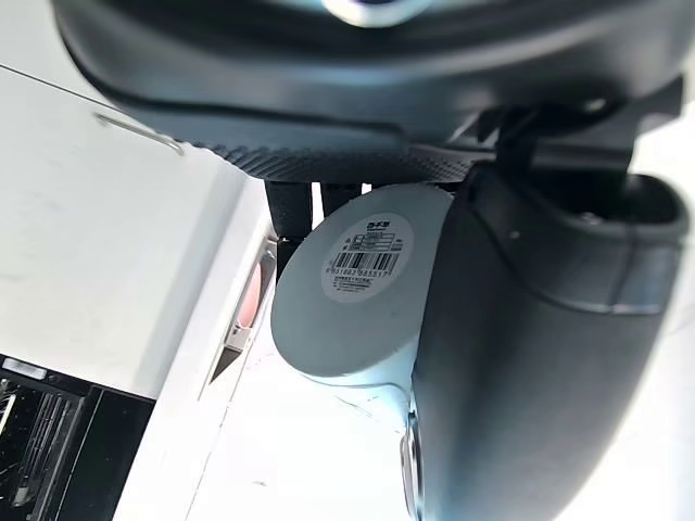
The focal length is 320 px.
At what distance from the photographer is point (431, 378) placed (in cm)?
6.4

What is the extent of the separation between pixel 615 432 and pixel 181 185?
24.28 inches

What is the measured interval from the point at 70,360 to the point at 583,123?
2.238 feet

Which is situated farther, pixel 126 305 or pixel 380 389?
pixel 126 305

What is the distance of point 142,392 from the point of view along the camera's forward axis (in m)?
0.508

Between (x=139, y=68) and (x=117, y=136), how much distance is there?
63.7cm

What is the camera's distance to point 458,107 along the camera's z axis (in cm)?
4.7

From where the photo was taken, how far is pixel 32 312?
0.491 meters

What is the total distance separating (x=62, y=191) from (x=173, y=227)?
0.576 feet

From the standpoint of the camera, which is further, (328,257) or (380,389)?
(328,257)

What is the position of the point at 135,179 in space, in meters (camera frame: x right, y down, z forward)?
(-0.371, -0.159, 0.524)

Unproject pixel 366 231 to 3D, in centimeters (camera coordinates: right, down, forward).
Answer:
(0.1, -1.4, 9.9)

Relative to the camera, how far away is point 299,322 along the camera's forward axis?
0.311ft

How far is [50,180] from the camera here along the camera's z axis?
503 mm

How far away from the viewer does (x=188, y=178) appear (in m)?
0.536

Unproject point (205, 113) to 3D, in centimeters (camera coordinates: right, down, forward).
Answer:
(-2.5, -2.6, 5.2)

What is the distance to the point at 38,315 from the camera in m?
0.493

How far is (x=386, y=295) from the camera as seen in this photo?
0.269 ft

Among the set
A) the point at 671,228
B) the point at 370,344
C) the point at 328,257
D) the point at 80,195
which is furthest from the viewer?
the point at 80,195

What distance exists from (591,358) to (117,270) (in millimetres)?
631

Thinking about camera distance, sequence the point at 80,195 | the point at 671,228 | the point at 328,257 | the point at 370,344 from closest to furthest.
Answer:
1. the point at 671,228
2. the point at 370,344
3. the point at 328,257
4. the point at 80,195

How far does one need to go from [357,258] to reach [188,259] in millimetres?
518
